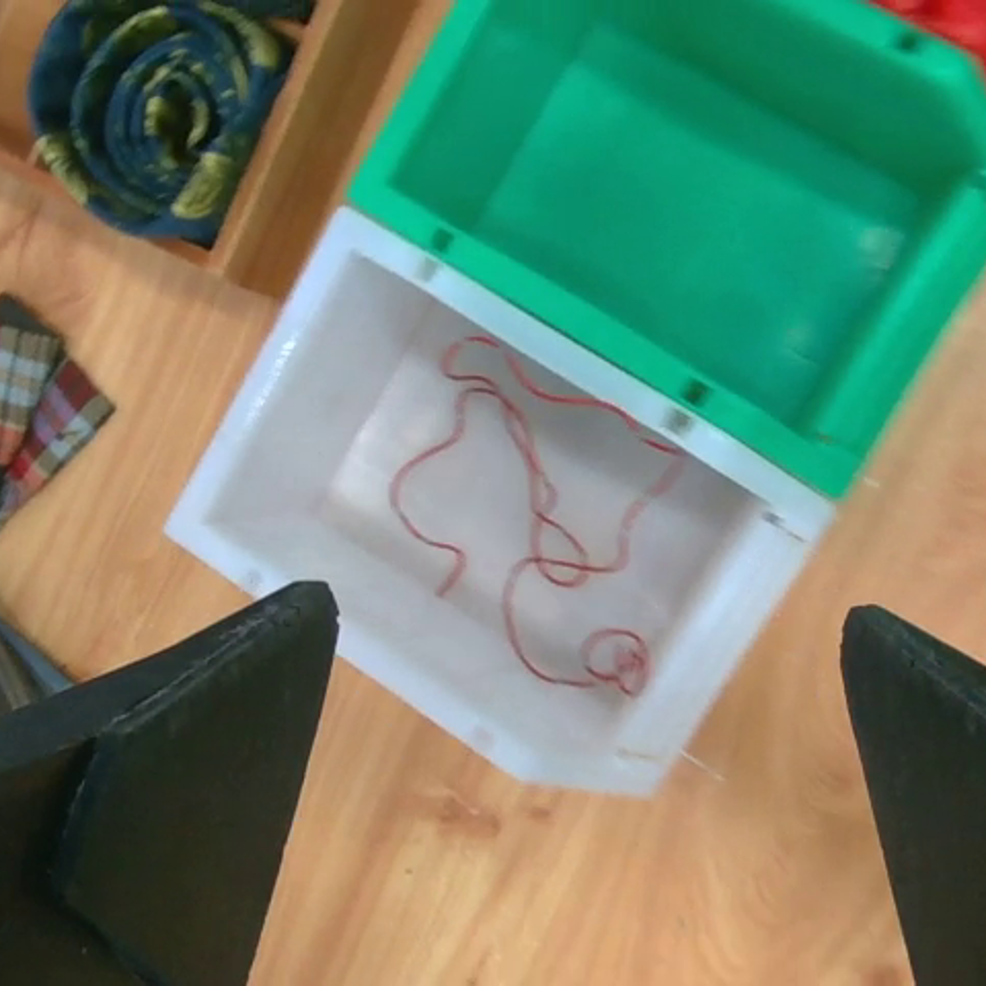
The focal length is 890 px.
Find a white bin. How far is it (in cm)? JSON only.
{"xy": [255, 442], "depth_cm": 28.4}
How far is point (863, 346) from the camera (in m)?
0.280
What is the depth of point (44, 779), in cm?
7.3
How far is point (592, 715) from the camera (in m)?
0.318
